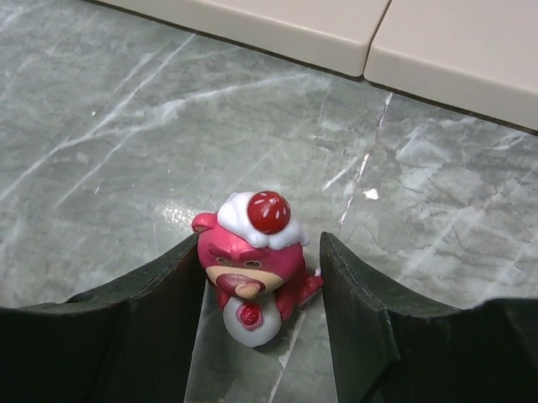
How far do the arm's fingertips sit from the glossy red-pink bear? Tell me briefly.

approx 51 mm

